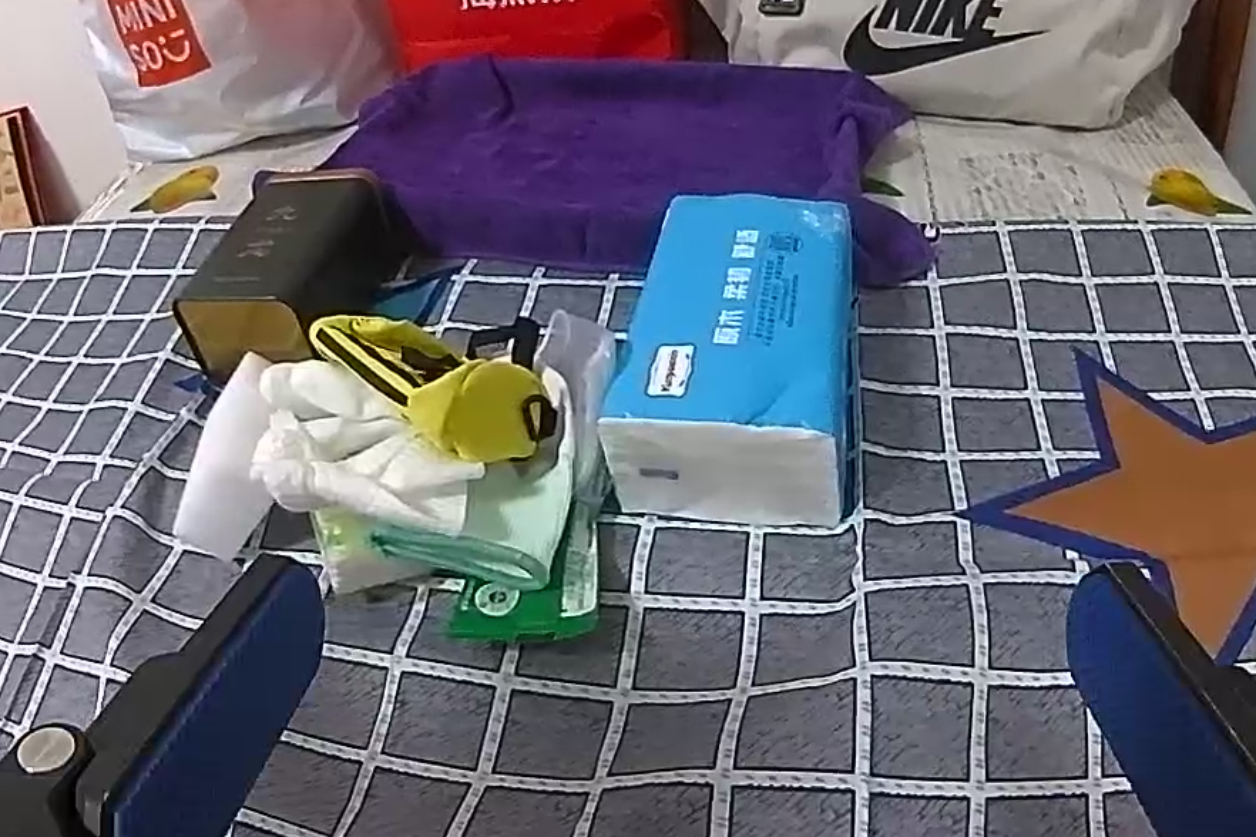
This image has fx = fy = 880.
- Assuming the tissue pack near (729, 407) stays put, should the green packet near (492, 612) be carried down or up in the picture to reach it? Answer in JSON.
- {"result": "up"}
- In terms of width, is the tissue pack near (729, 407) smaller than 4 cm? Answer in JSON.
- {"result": false}
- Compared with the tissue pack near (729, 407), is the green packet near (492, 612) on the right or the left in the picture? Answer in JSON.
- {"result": "left"}
